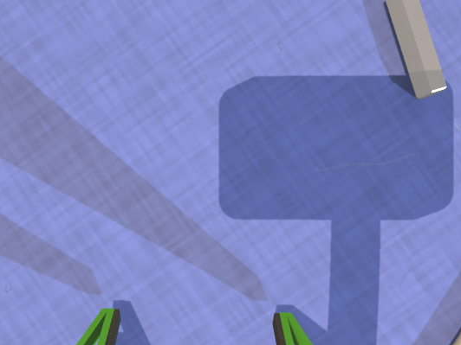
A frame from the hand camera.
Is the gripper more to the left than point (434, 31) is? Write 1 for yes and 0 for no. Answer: 1
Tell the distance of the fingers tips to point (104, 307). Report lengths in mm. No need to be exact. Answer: Point (104, 307) is located 31 millimetres from the end effector's fingertips.
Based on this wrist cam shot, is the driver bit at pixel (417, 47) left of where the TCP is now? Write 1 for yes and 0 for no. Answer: 0
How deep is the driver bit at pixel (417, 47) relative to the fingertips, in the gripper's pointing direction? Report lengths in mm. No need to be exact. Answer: The approach-axis offset between the TCP and the driver bit at pixel (417, 47) is 44 millimetres.
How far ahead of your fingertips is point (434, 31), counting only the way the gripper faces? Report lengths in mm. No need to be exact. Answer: The along-axis distance from the fingertips to point (434, 31) works out to 56 millimetres.
